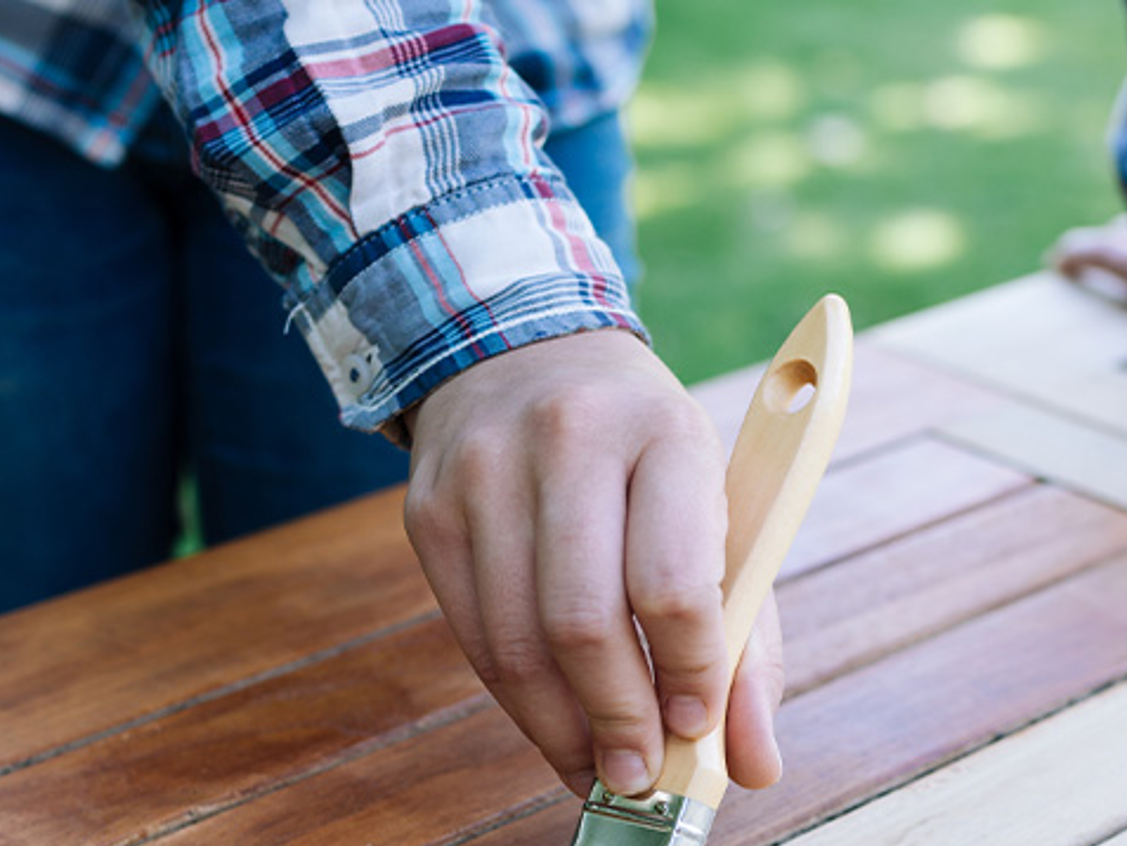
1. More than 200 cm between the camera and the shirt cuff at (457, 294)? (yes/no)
no
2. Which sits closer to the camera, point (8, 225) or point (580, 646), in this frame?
point (580, 646)
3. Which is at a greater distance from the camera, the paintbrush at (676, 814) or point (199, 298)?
point (199, 298)
